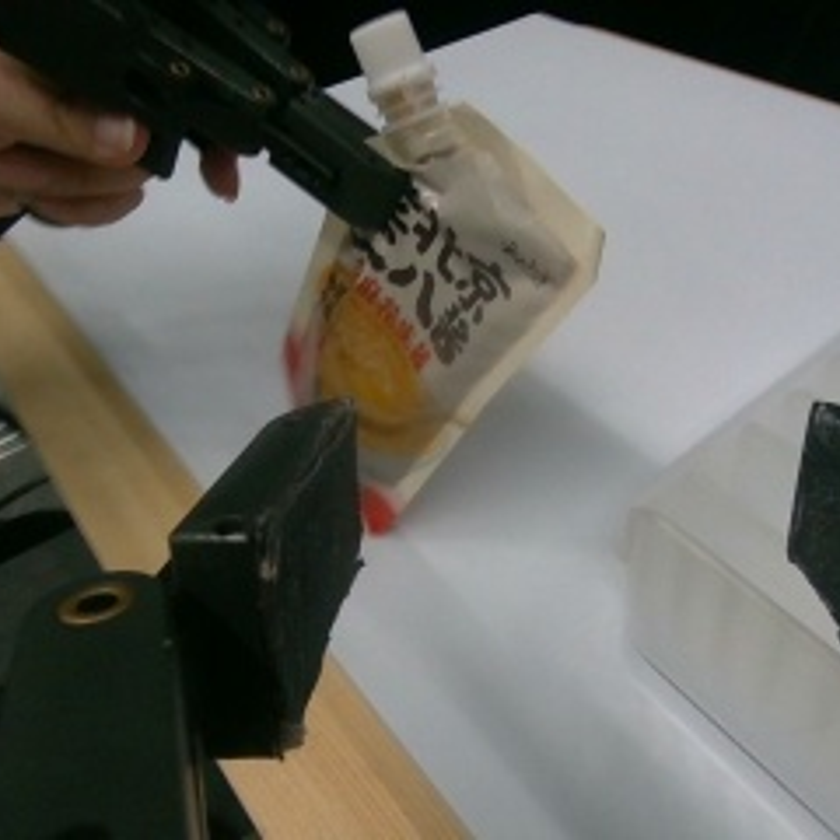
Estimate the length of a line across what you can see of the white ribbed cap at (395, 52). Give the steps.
Actual size ≈ 1.6 cm
Opposite edges: (363, 64), (419, 44)
Size in pixels = √((419 - 363)² + (64 - 44)²) = 59 px
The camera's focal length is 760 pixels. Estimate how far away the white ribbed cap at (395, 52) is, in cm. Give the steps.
Depth = focal length × actual size / size in pixels = 760 × 1.6 / 59 = 20.6 cm
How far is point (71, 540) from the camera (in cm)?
40.1
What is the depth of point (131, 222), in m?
0.49
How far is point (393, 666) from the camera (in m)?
0.26
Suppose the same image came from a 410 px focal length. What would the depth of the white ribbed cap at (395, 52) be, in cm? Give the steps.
Depth = focal length × actual size / size in pixels = 410 × 1.6 / 59 = 11.1 cm
